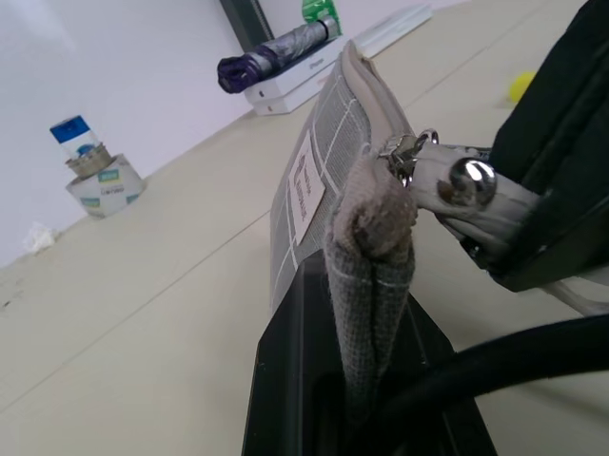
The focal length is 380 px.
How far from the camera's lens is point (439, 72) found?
43.5 cm

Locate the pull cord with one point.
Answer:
(457,186)

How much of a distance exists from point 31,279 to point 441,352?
54.7cm

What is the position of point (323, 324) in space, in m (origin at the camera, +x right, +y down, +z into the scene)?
(0.003, 0.016, 0.065)

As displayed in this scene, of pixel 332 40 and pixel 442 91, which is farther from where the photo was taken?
pixel 332 40

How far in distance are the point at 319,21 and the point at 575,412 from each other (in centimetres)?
66.0

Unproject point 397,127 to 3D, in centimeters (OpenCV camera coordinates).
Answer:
(2.3, -2.5, 9.1)

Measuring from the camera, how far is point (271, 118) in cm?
59.0

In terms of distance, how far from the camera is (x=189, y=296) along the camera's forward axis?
0.916ft

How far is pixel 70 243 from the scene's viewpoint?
517mm

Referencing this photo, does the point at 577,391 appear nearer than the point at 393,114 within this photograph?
No

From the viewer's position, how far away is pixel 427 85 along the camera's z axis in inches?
16.42

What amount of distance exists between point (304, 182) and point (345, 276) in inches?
3.63

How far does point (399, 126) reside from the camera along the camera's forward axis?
0.092 m

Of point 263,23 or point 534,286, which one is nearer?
point 534,286

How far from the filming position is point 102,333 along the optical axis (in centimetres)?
28.7

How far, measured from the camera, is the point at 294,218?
0.476ft

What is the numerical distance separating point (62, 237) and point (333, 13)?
22.84 inches
